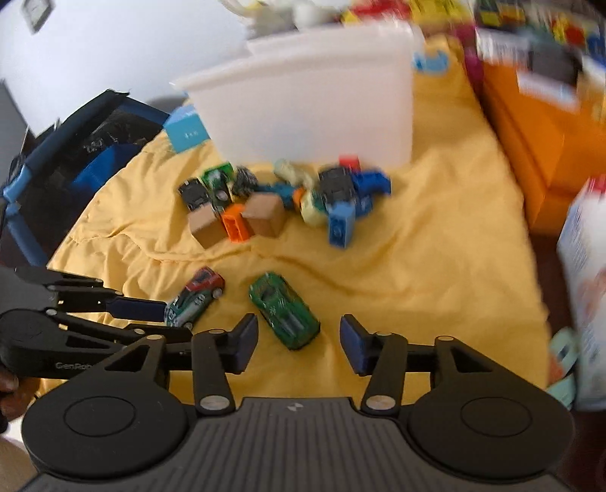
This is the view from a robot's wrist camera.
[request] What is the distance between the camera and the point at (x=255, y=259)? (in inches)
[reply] Approximately 9.4 in
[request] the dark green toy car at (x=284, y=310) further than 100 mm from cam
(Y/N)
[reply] Y
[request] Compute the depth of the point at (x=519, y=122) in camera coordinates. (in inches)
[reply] Approximately 8.4 in
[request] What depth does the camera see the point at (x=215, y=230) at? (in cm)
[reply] Approximately 26.0 cm
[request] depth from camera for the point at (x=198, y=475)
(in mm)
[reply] Approximately 34 mm
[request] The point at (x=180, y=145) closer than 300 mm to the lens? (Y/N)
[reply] N
